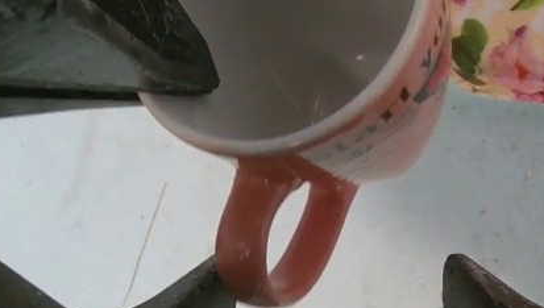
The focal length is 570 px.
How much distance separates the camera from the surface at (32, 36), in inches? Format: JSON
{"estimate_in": 2.9}
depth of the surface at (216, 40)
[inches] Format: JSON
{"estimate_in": 5.7}
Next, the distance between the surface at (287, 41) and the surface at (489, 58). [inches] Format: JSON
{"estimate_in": 5.9}
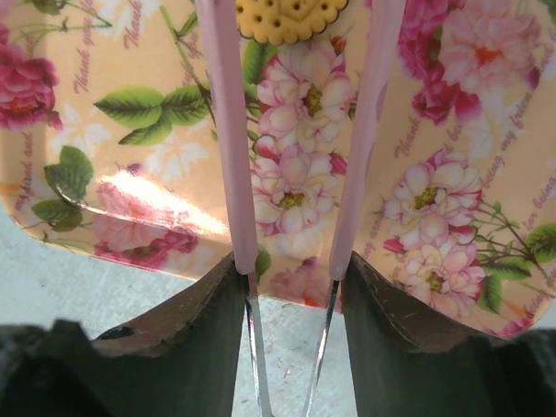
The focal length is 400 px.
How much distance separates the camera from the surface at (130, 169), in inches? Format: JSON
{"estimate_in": 6.1}
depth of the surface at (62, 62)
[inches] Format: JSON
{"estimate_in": 5.6}
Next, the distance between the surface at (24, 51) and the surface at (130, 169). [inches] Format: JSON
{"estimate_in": 2.0}
